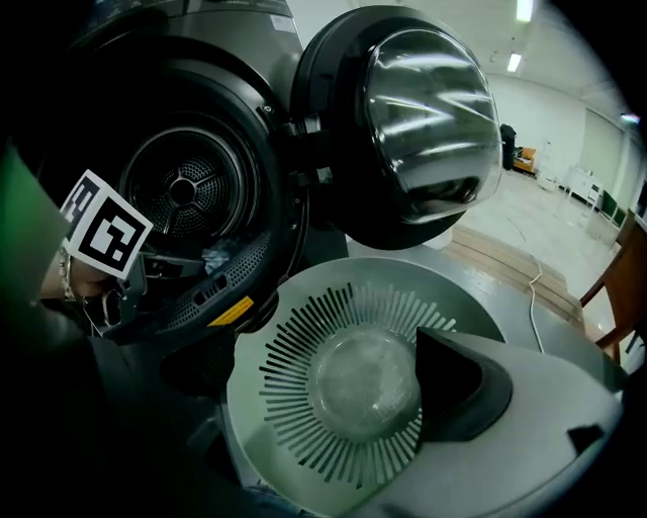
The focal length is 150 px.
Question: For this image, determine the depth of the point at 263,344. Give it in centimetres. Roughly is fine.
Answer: 23 centimetres.

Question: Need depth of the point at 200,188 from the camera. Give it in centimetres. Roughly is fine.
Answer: 45 centimetres.

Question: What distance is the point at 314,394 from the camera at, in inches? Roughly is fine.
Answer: 12 inches.

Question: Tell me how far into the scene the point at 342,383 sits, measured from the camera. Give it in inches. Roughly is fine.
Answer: 13 inches.

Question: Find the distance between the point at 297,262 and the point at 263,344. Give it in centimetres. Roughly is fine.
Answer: 16 centimetres.

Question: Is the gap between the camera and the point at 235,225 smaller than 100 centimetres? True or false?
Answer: True.

